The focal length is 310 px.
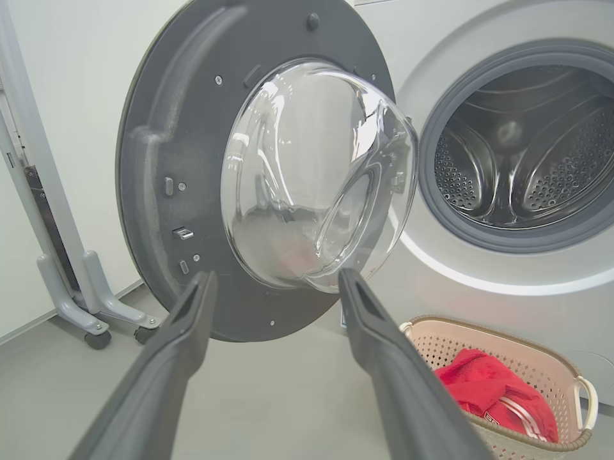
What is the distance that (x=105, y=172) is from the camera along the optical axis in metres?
0.78

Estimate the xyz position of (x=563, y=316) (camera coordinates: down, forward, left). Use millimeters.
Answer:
(151, 570, -445)

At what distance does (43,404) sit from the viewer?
0.48m

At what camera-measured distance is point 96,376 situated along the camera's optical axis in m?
0.56

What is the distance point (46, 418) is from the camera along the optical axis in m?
0.46

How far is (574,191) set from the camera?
538mm

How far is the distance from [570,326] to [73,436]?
87.2 cm

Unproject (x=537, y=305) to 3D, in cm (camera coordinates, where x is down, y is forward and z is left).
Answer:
(13.5, 58.5, -40.9)

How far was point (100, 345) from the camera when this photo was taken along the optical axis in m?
0.62

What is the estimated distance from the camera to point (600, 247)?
0.54 metres

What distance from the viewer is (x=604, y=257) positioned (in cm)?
53.5

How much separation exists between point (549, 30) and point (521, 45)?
0.03 metres

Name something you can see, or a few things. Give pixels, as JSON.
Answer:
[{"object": "grey wheeled stand leg", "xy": [66, 306]}]
